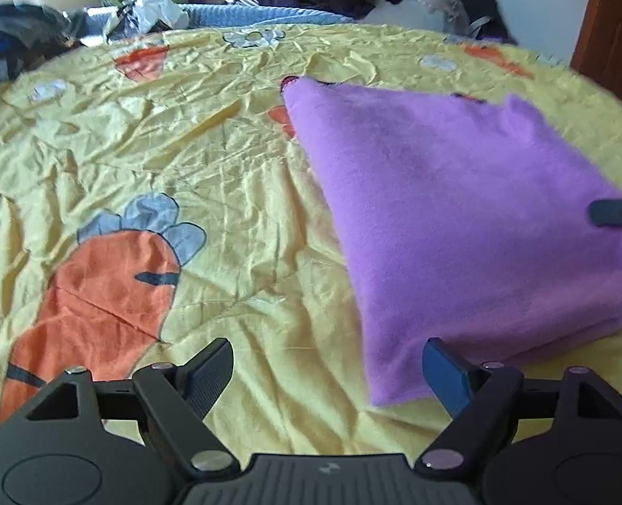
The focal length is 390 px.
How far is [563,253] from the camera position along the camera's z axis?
7.84 inches

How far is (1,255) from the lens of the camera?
0.227 metres

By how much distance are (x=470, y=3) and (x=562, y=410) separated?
1.944 meters

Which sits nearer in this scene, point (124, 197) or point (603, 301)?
point (603, 301)

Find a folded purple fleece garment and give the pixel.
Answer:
[465,216]

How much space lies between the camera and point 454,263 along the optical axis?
18.8 cm

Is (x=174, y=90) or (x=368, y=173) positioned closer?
(x=368, y=173)

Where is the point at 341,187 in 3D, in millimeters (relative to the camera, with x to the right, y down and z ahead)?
(18, -38, 231)

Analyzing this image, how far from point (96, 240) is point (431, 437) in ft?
0.782

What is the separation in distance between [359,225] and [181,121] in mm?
243

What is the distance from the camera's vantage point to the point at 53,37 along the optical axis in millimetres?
559

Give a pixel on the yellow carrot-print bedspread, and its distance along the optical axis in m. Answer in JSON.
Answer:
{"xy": [176, 164], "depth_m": 0.306}

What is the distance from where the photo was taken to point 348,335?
202mm

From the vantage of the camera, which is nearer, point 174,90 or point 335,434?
point 335,434

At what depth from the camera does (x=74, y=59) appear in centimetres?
53.2

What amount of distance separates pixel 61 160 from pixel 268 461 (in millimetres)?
354

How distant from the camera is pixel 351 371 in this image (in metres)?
0.188

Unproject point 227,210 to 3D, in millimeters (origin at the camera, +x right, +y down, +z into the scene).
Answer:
(-58, -29, 268)

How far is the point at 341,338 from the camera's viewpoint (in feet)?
0.657
